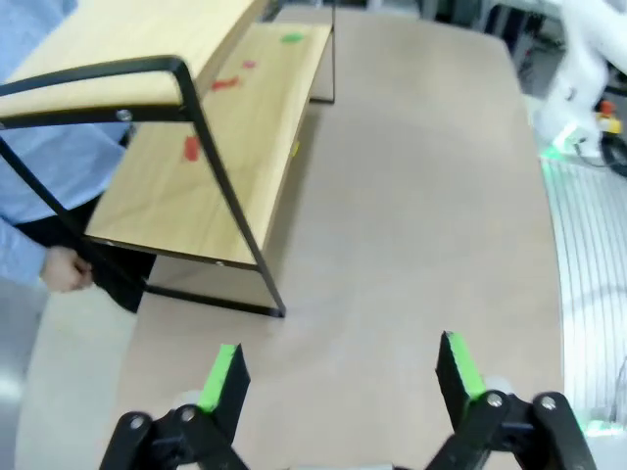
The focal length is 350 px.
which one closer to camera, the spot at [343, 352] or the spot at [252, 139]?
The spot at [252, 139].
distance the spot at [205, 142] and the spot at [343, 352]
My estimate is 32.3 centimeters.
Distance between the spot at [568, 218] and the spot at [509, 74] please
roughly 35.2 centimeters
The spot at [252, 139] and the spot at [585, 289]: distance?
I'd say 65.6 centimeters.
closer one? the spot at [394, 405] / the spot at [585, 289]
The spot at [394, 405] is the nearer one.
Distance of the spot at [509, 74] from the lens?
I'd estimate 66.0 centimeters.
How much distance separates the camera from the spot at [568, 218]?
That's 63.9 centimeters.
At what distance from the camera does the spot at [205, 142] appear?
Approximately 16.1 centimeters.
